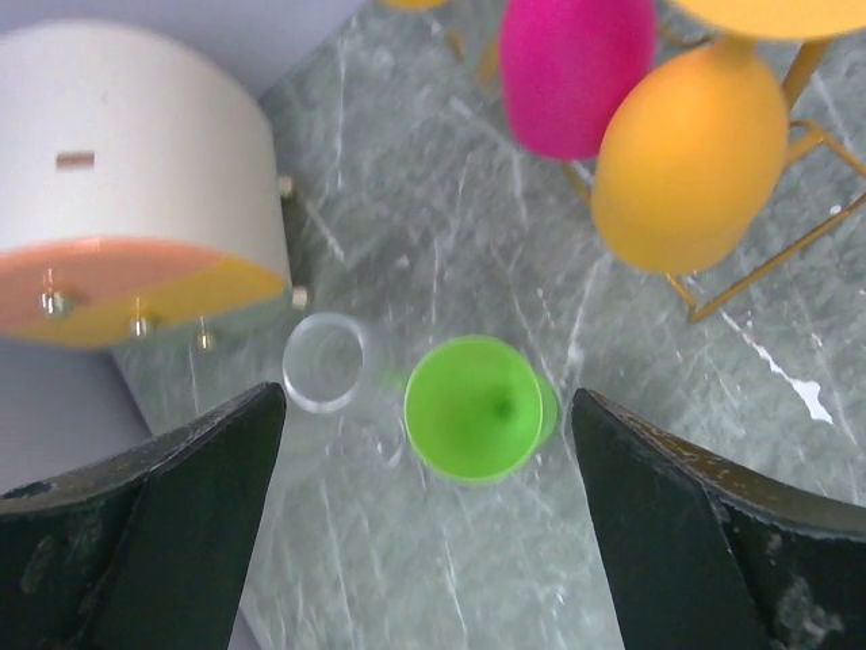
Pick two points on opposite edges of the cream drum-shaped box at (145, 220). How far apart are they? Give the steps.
Physical span ≈ 22.1 cm
Edge pixels: (145, 31), (145, 333)
Span in pixels = 333 − 31 = 302 px
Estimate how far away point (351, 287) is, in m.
0.530
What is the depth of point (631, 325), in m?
0.447
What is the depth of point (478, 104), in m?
0.520
